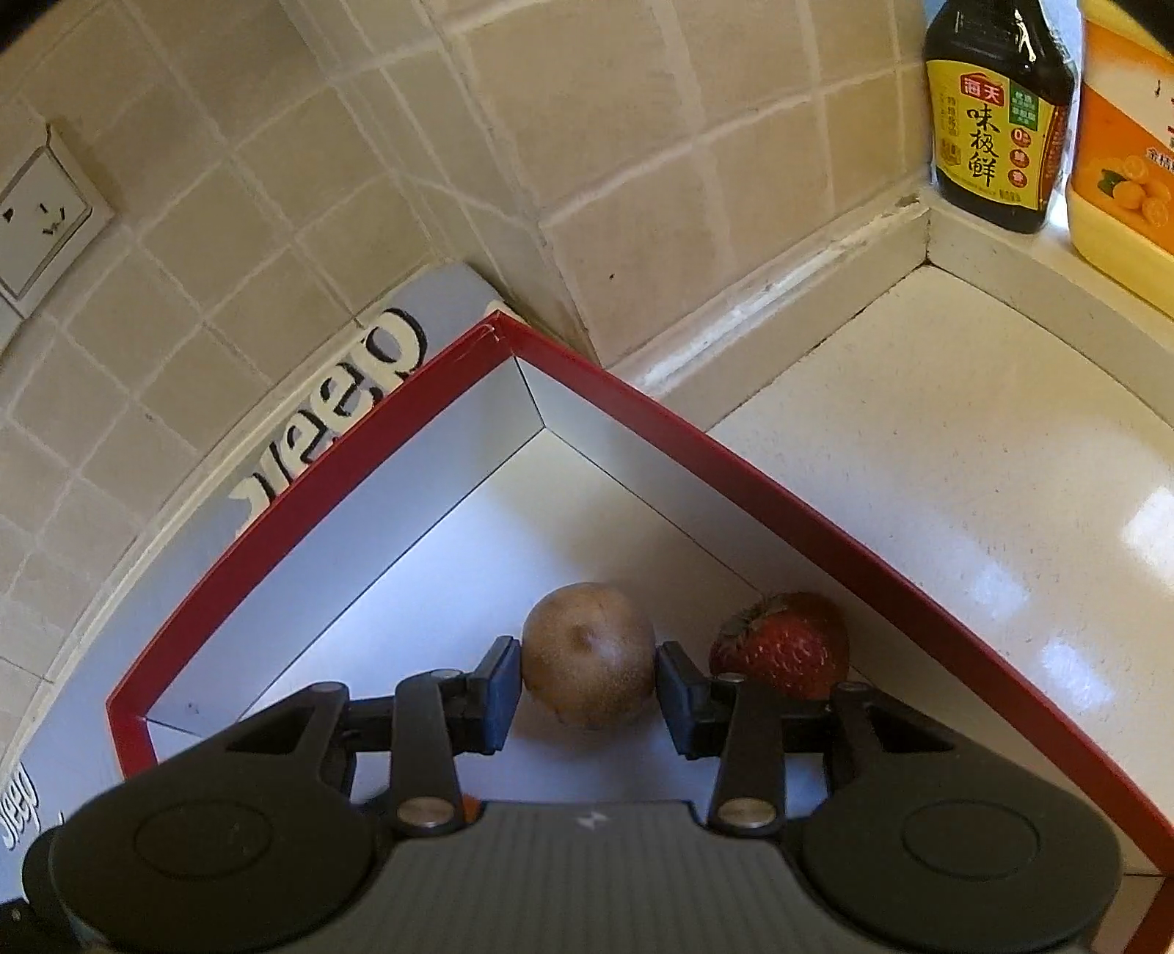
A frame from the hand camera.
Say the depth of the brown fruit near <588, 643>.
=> Around 12.5 cm.
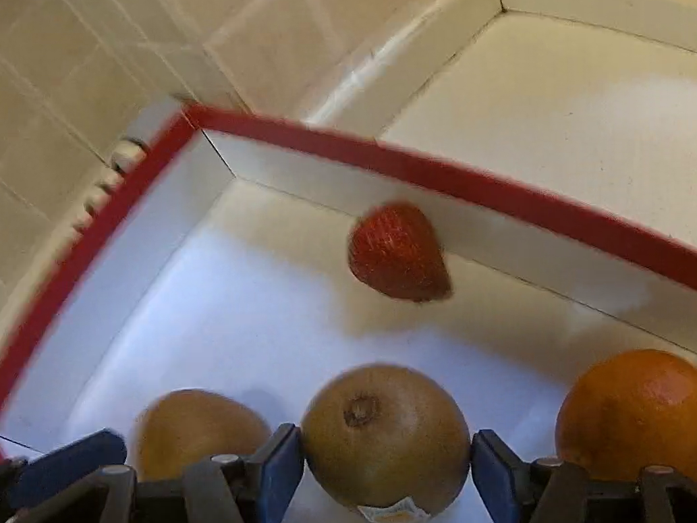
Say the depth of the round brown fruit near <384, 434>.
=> Around 11.8 cm.
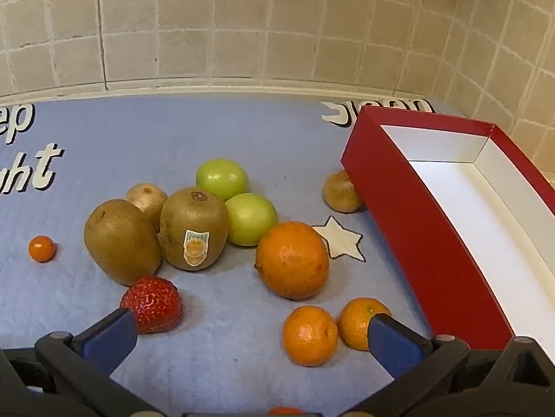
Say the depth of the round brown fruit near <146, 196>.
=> Around 29.3 cm.
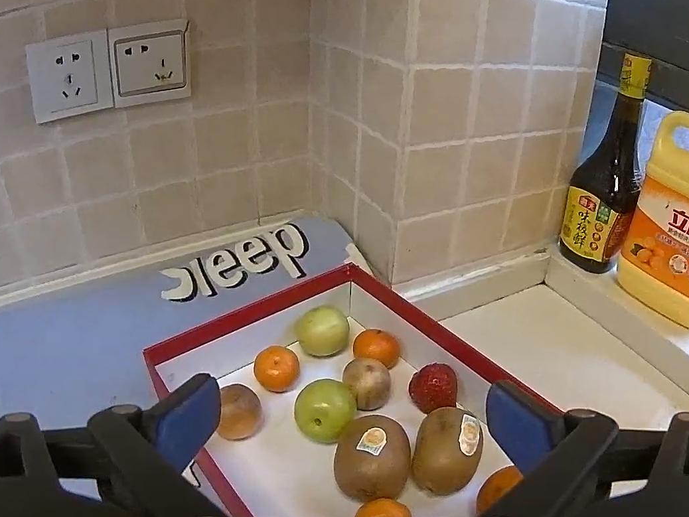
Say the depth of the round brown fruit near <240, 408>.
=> Around 36.5 cm.
